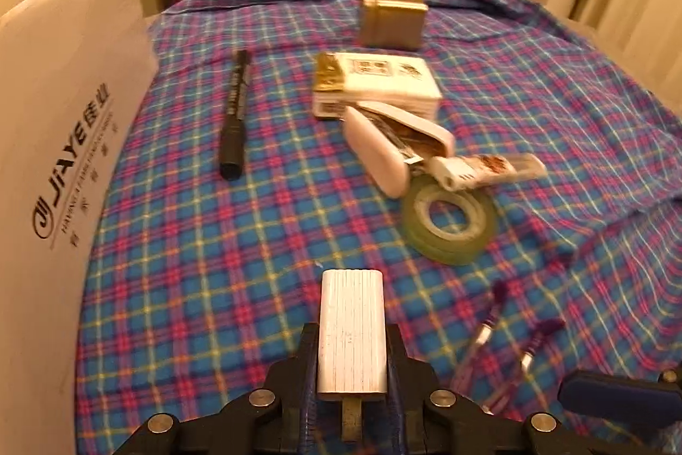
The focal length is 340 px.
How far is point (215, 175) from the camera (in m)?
0.169
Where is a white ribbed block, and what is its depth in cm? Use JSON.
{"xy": [352, 334], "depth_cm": 10.2}
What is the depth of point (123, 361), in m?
0.117
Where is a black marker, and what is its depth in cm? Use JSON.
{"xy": [235, 115], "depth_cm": 17.9}
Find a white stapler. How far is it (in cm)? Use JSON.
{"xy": [385, 148], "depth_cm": 14.9}
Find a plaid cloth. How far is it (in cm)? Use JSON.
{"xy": [188, 268], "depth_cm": 14.2}
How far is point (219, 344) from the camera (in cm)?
12.5
